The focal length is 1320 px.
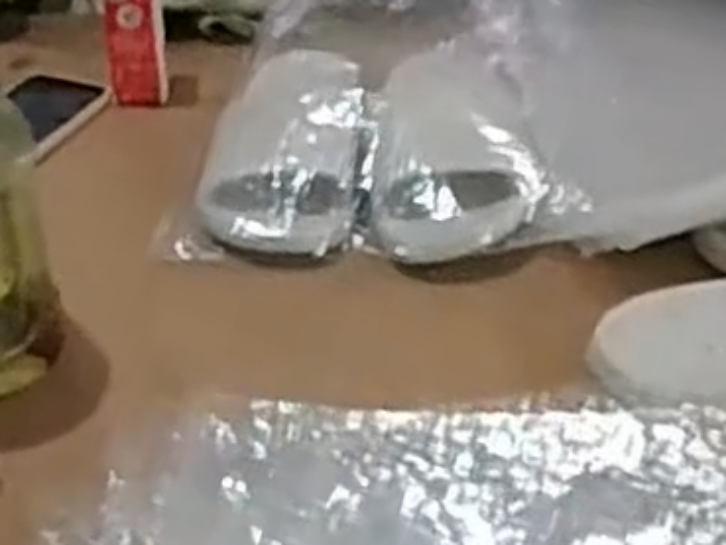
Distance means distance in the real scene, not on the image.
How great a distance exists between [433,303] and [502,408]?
0.151 meters

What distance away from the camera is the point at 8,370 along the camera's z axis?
74.1cm

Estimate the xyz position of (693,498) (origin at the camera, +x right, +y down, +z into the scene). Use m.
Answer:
(0.149, 0.102, 0.624)

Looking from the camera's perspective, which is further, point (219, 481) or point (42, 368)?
point (42, 368)

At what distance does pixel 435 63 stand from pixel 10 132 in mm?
438

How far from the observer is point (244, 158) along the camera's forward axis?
937 millimetres

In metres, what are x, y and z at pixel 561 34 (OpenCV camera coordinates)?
(0.155, -0.187, 1.051)

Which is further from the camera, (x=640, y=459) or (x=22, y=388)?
(x=22, y=388)

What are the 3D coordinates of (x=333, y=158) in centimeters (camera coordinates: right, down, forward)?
(-2.0, -7.6, 87.8)

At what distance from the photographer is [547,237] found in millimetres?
844

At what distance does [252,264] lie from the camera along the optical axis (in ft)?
2.782

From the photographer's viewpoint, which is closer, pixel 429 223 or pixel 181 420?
pixel 181 420

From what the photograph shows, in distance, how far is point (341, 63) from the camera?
99.8 cm

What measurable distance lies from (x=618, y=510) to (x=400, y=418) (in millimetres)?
117

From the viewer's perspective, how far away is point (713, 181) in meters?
0.872

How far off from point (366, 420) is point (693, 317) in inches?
8.75

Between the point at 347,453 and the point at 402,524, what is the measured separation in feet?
0.159

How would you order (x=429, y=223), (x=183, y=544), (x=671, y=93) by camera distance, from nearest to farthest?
1. (x=183, y=544)
2. (x=429, y=223)
3. (x=671, y=93)

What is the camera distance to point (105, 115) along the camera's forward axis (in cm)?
103.4

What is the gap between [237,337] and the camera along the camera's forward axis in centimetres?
78.0

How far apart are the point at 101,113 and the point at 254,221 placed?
0.236 m

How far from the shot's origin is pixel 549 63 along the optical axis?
102.3cm

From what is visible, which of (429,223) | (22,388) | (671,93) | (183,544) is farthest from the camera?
(671,93)
